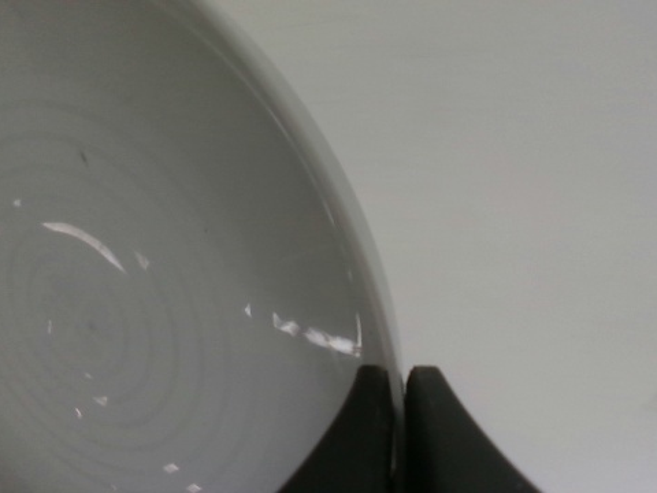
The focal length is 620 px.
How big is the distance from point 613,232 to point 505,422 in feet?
0.313

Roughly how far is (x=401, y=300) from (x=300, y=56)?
0.377 feet

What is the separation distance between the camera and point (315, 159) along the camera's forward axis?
0.272 m

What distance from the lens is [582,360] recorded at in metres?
0.258

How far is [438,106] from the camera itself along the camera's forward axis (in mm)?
257

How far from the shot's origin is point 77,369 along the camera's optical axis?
16.2 cm

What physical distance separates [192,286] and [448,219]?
0.144 meters

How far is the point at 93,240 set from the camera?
150mm

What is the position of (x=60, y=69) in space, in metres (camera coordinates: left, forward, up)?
(0.059, 0.141, 0.039)

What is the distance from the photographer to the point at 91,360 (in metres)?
0.160

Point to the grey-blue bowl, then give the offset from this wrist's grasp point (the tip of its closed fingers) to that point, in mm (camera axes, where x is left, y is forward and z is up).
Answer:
[118, 260], offset (63, 31, 28)

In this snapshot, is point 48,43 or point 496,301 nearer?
point 48,43

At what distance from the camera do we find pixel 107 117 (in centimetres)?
14.0

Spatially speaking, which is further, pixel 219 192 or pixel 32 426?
pixel 32 426

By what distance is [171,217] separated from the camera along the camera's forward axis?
0.143 metres

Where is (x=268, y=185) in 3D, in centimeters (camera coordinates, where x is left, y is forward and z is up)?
(1.3, 13.8, 1.3)

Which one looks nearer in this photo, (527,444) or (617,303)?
(617,303)

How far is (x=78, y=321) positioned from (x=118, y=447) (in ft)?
0.114
